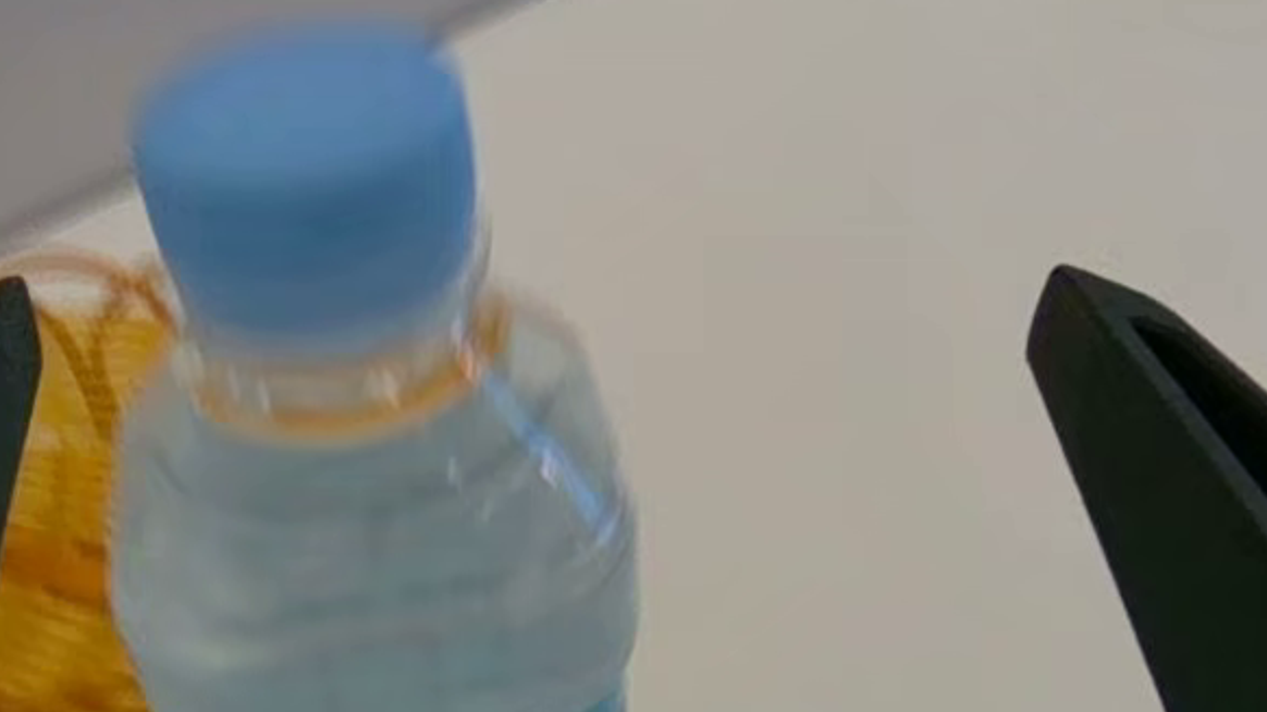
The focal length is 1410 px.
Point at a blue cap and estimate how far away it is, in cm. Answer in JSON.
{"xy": [303, 138], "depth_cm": 12.5}
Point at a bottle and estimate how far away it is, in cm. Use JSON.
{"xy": [371, 504], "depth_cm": 13.9}
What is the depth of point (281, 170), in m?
0.121
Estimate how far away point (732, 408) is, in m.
0.356
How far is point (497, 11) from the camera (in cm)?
53.7
